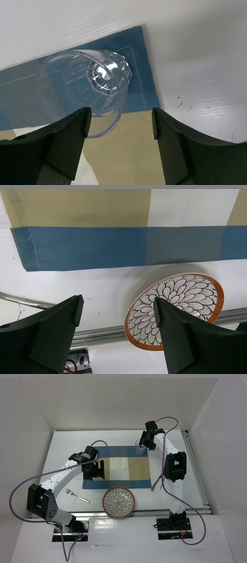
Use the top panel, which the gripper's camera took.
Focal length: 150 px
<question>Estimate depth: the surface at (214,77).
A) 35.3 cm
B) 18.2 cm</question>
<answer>B</answer>
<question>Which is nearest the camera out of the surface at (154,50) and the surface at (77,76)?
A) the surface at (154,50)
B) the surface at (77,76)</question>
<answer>A</answer>
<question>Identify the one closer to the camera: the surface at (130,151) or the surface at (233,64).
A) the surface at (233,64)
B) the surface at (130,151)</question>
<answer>A</answer>
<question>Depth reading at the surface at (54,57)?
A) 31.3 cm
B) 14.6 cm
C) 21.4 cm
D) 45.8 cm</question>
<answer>C</answer>
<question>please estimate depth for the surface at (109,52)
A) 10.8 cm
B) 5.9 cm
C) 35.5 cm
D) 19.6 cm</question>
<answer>D</answer>
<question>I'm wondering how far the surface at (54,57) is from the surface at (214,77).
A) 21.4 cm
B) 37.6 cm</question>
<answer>A</answer>
